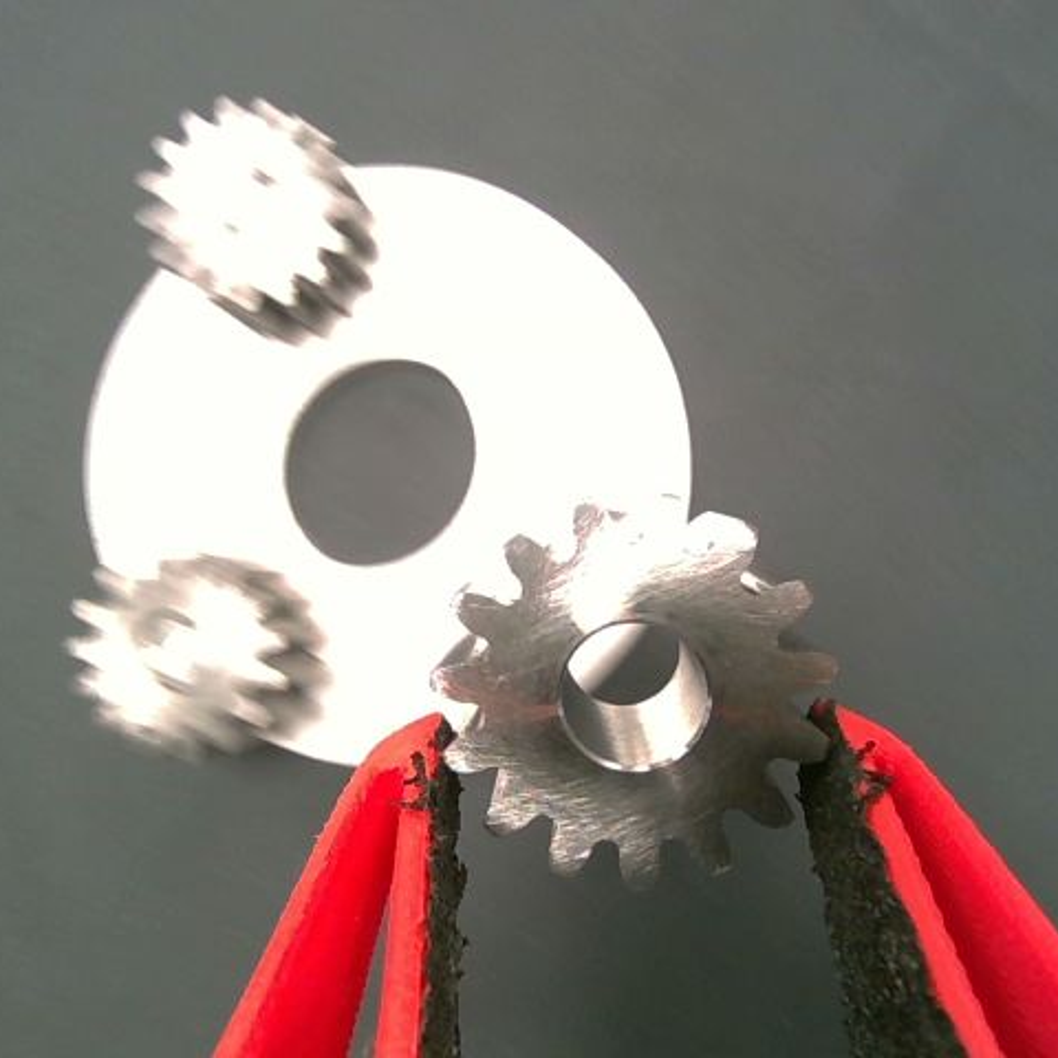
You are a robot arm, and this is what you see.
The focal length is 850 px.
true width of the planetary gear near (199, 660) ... 1.8 in
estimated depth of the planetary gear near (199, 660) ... 6.6 in
